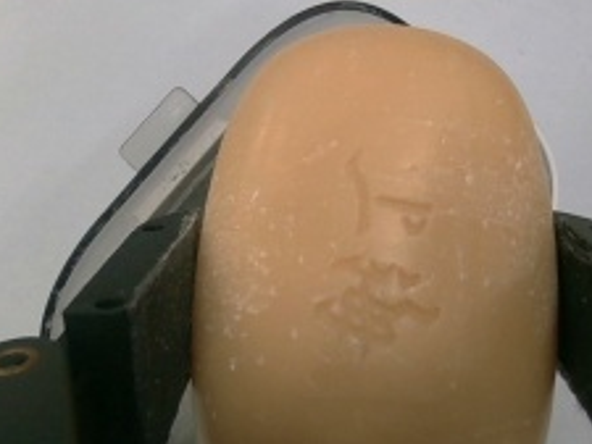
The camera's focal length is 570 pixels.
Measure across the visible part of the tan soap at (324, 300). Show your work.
Actual size ≈ 5.8 cm
Edge pixels: (196, 300), (553, 300)
Size in the image = 553 - 196 = 357 px
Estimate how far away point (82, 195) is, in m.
0.186
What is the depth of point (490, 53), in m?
0.197
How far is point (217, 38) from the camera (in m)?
0.196
